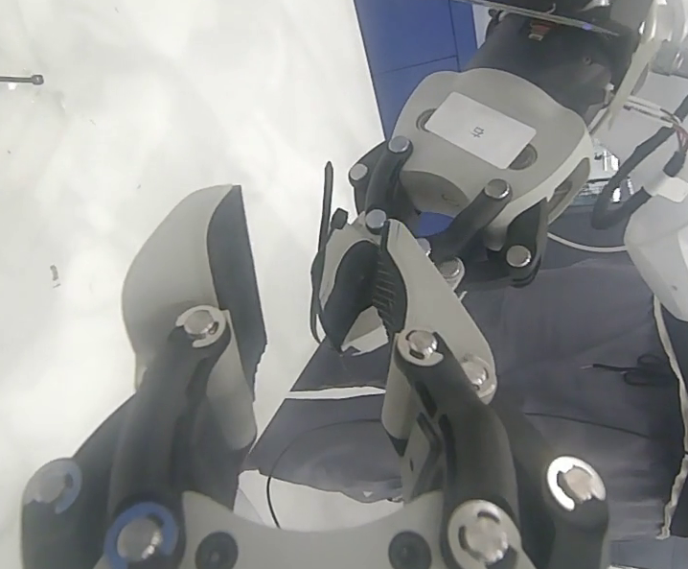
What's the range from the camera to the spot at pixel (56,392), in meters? 0.237 meters
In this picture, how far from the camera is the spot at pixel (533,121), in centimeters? 16.6 centimeters
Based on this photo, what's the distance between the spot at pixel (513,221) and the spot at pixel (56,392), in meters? 0.238 meters
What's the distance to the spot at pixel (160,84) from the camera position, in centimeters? 29.7 centimeters
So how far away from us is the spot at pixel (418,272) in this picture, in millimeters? 115 millimeters
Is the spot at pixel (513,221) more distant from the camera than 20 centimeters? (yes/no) no
